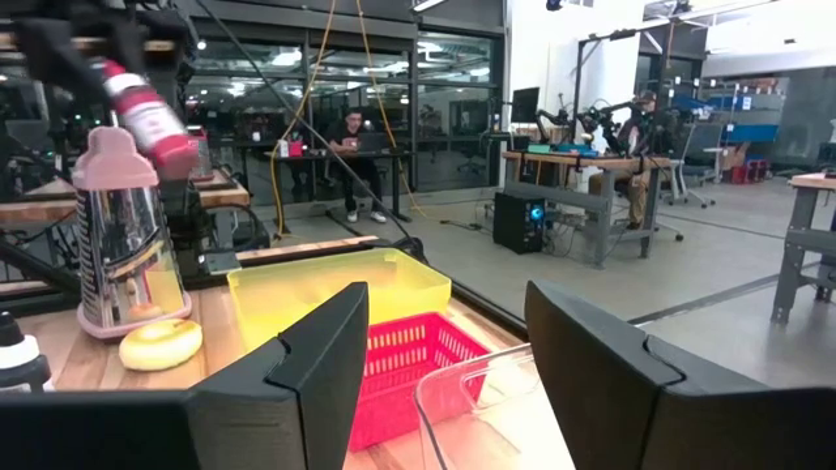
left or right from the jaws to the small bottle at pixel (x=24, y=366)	Left
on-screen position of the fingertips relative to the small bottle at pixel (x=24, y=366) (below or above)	Above
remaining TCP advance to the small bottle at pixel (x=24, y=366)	7in
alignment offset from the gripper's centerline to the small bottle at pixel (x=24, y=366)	Left by 12in, down by 6in
